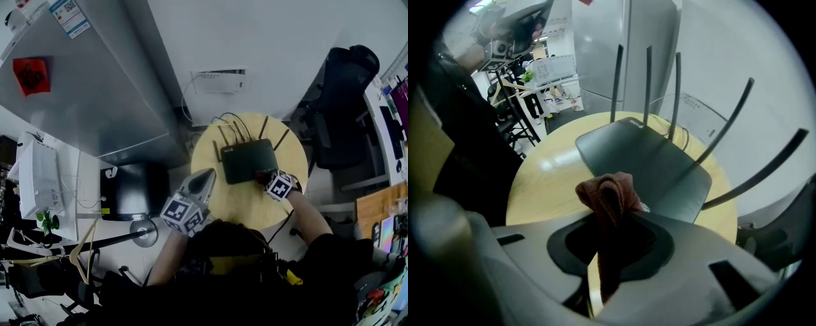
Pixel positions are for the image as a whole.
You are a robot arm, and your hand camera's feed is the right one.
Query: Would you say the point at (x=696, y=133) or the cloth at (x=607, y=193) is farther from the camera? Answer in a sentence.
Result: Between the point at (x=696, y=133) and the cloth at (x=607, y=193), the more distant from the lens is the point at (x=696, y=133).
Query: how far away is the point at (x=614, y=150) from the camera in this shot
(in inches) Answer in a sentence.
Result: The z-distance from the camera to the point at (x=614, y=150) is 6.7 inches.
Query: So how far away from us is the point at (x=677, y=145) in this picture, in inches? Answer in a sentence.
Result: From the viewpoint of this photo, the point at (x=677, y=145) is 9.9 inches away.
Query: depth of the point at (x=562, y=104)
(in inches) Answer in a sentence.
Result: The camera is separated from the point at (x=562, y=104) by 83.1 inches.
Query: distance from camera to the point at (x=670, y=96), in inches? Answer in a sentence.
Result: From where the picture was taken, the point at (x=670, y=96) is about 19.0 inches away.
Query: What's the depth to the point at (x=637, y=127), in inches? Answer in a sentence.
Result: In this image, the depth of the point at (x=637, y=127) is roughly 8.4 inches.
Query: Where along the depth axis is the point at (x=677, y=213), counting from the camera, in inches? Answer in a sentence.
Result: The point at (x=677, y=213) is at a depth of 4.2 inches.
